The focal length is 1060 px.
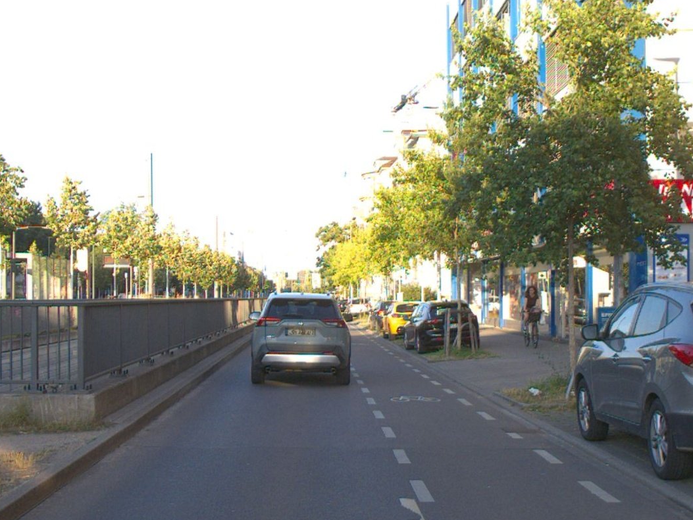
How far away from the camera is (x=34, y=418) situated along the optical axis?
11.8 metres

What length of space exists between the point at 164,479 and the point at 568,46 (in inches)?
346

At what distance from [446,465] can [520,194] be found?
6.05 m

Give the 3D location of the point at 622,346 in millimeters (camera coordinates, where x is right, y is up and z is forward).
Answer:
(2830, -846, 10899)

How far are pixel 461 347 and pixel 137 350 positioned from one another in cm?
1443

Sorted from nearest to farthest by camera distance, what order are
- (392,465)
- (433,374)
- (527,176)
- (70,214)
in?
(392,465) < (527,176) < (433,374) < (70,214)

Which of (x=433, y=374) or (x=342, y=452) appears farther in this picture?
(x=433, y=374)

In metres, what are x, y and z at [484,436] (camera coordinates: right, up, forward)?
(1.63, -1.99, 12.57)

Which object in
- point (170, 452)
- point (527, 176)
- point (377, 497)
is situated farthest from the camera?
point (527, 176)

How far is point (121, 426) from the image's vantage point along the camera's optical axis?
12102 mm

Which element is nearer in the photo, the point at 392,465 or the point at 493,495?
the point at 493,495

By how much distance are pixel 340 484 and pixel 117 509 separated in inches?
82.8

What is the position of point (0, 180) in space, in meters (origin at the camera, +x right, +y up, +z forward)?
(-10.34, 2.27, 31.68)

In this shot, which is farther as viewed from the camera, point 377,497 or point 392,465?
point 392,465

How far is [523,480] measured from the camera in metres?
9.53

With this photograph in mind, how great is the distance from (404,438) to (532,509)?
13.6 ft

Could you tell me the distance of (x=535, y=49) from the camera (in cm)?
1617

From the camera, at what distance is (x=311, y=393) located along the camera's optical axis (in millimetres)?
18183

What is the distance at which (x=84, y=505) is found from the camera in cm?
806

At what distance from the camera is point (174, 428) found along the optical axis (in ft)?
42.8

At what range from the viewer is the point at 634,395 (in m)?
10.2

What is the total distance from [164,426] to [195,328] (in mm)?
10488

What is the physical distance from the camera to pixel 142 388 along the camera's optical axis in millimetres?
15063
